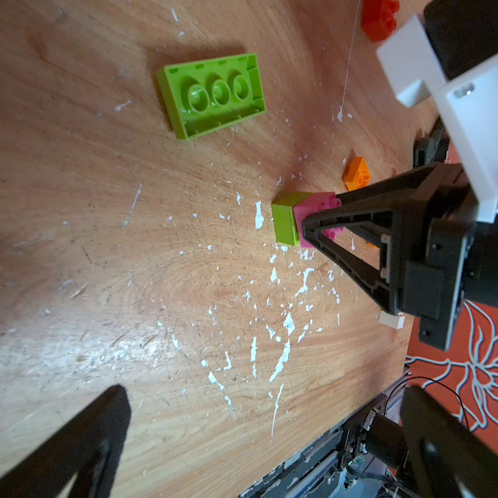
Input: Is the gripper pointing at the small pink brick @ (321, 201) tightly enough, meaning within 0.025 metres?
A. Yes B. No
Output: B
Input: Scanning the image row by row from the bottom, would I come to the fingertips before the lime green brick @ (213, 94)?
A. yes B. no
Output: A
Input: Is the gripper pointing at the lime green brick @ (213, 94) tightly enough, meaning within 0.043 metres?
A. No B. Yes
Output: A
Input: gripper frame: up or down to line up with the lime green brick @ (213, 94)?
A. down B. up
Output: B
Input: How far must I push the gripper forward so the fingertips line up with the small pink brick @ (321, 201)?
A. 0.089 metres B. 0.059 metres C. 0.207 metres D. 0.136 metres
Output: D
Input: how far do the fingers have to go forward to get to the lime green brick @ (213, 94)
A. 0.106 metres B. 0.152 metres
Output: A
